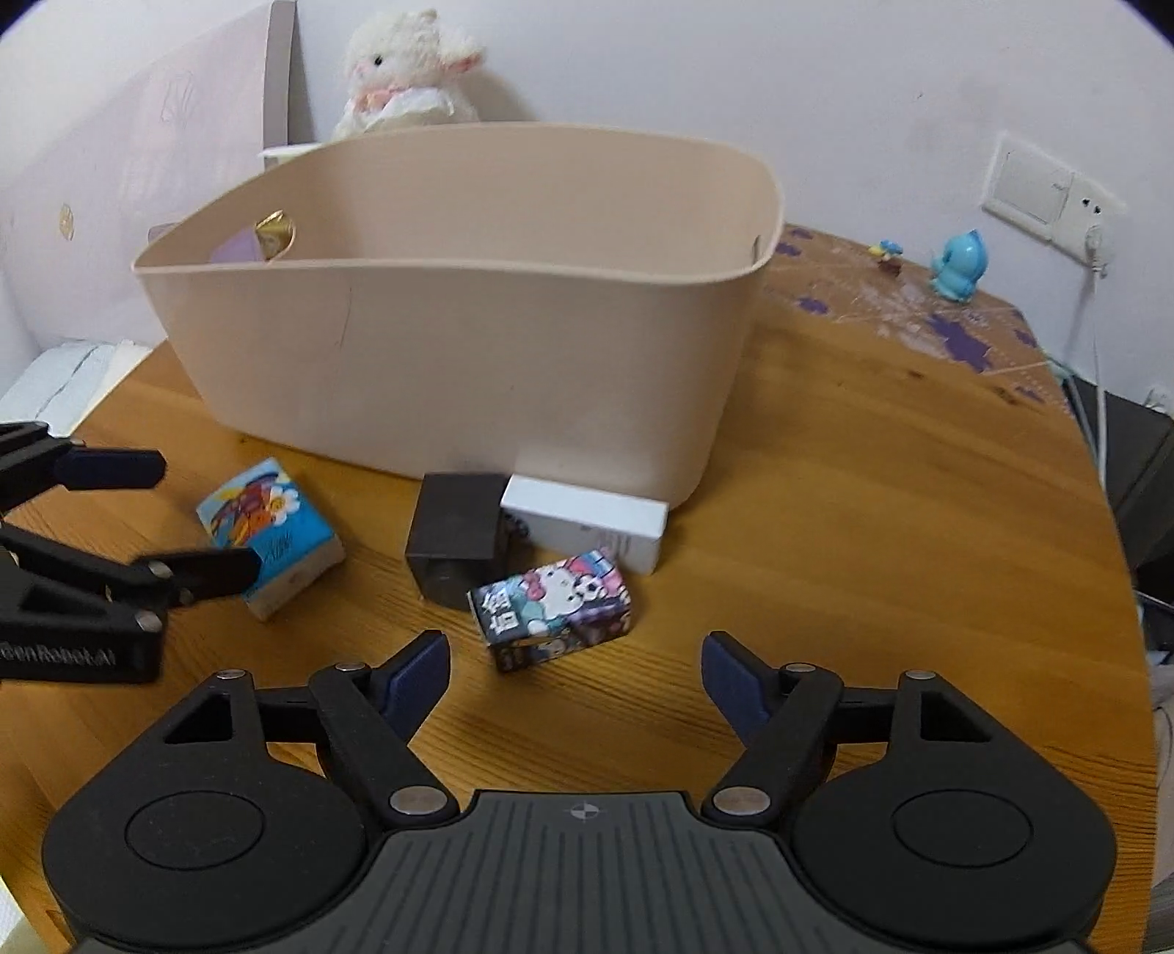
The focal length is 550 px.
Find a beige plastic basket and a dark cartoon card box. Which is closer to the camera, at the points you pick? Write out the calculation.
Beige plastic basket: at (532, 299), depth ≈ 14.0 cm
Dark cartoon card box: at (552, 610), depth ≈ 18.1 cm
Comparison: 14.0 < 18.1
Answer: beige plastic basket
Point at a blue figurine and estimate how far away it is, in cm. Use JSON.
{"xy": [960, 266], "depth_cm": 37.0}
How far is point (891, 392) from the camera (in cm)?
29.8
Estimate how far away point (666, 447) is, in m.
0.186
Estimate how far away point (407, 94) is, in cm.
37.3
